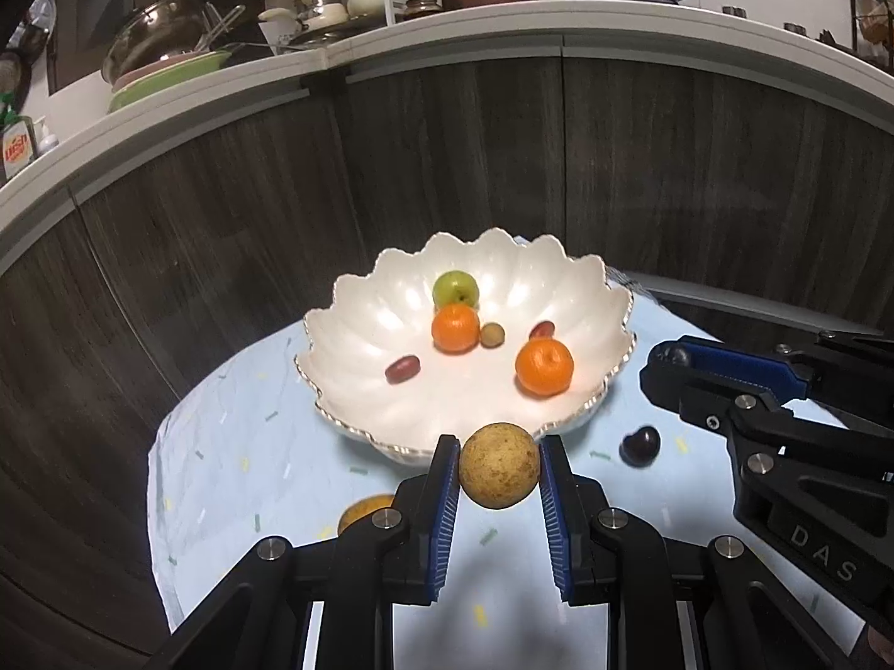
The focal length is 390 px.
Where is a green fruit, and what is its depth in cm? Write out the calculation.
Position in the image: (456, 288)
Edges: (433, 290), (477, 288)
Size in the image = sqrt((477 - 433)^2 + (290 - 288)^2) = 44 px
Actual size ≈ 4.4 cm
Distance = focal length * actual size / size in the image = 390 * 4.4 / 44 = 39.0 cm
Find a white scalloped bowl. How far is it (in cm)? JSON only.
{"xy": [379, 316], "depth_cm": 38.3}
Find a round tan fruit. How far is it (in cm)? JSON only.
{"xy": [497, 469], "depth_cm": 10.5}
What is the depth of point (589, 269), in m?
0.358
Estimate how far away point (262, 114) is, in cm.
39.4
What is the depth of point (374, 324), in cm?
37.7
